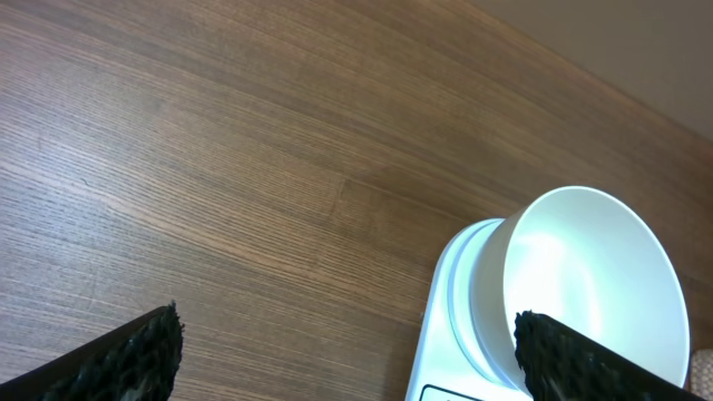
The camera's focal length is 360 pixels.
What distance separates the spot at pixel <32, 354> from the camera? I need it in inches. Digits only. 9
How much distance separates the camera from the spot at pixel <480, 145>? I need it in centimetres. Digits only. 39
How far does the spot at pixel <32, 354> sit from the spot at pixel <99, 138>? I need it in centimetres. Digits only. 15
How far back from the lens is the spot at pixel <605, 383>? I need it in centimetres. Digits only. 7
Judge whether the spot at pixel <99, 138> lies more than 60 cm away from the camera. No.
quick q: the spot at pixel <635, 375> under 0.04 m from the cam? No.
